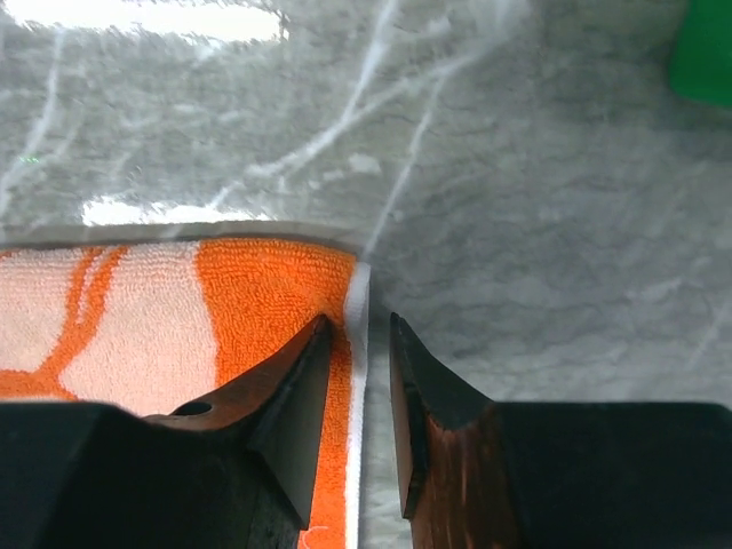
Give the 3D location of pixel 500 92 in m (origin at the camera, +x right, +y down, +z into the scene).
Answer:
(0.034, -0.049, 0.122)

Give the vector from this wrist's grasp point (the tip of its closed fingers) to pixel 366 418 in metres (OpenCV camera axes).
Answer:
(0.002, 0.037, 0.023)

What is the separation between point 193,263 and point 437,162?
0.261ft

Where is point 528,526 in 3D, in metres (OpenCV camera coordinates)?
(0.010, 0.016, 0.029)

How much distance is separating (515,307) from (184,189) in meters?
0.11

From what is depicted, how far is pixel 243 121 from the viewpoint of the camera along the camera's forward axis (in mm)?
125

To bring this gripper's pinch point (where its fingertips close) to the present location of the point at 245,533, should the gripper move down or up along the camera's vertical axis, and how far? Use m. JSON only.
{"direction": "down", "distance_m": 0.021}

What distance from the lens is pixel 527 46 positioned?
0.384 ft

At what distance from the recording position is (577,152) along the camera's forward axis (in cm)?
12.9

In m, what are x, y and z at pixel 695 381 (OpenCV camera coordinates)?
(0.119, 0.040, 0.165)

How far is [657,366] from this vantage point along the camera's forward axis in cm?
16.2

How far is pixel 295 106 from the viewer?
123 mm

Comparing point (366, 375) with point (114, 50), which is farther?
point (366, 375)

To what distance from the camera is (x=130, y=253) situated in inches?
5.44

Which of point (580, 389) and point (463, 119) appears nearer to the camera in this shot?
point (463, 119)

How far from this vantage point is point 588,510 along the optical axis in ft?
0.10

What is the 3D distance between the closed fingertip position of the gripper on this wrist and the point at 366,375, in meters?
0.02

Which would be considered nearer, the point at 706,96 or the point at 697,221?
the point at 706,96

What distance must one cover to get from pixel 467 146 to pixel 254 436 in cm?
9.7

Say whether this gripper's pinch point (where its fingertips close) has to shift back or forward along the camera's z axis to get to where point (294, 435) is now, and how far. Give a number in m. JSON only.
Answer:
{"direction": "back", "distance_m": 0.060}

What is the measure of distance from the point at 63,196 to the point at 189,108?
0.05m

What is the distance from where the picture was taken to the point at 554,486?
3.0cm

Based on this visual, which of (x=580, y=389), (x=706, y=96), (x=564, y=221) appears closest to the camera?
(x=706, y=96)

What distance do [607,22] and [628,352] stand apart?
108mm

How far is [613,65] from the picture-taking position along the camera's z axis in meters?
0.12

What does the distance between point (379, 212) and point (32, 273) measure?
10.9 centimetres

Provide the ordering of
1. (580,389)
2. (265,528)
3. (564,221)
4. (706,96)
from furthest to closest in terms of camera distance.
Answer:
1. (580,389)
2. (564,221)
3. (706,96)
4. (265,528)
